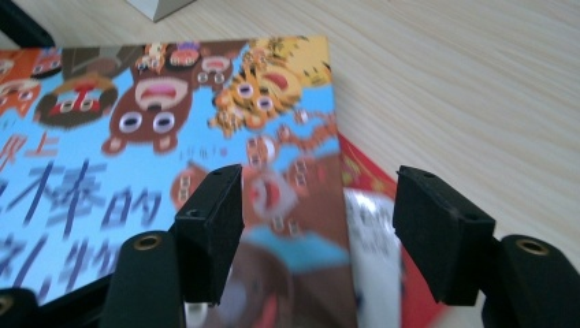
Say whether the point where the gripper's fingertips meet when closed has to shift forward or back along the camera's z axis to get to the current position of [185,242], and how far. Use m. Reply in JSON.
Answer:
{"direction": "back", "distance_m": 0.047}

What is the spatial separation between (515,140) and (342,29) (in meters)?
0.146

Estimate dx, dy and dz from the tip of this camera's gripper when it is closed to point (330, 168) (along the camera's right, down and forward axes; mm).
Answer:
(10, -4, 25)

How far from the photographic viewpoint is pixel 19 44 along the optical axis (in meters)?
0.196

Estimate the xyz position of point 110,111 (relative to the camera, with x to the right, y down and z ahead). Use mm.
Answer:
(-97, -28, 160)

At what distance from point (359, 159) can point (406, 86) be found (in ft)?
0.253

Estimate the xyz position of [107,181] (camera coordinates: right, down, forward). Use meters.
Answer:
(-0.086, 0.008, 0.139)

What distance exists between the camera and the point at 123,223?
5.05 inches

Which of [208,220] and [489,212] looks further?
[489,212]

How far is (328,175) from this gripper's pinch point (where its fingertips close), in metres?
0.025

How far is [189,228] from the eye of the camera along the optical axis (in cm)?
6.4

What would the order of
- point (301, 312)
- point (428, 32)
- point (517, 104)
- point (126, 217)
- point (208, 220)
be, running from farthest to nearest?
point (428, 32)
point (517, 104)
point (126, 217)
point (301, 312)
point (208, 220)

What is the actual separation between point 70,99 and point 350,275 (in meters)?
0.175

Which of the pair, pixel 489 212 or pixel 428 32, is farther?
pixel 428 32

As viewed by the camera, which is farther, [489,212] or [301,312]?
[489,212]

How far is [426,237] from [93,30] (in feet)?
1.017

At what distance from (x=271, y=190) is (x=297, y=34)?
0.158 metres

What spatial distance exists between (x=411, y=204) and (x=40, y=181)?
0.163 metres

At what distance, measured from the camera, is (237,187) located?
0.086 metres

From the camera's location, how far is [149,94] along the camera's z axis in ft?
0.543

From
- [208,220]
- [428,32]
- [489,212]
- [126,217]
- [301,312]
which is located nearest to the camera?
[208,220]

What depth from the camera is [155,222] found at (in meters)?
0.128

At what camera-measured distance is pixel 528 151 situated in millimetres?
173

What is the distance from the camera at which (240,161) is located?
141mm

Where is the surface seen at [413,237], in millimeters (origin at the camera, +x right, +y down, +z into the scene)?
(34, 20, 82)

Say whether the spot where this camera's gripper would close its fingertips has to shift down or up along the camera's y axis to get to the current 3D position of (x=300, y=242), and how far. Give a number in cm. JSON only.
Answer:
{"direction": "down", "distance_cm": 2.6}

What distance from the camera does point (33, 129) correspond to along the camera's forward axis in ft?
0.512
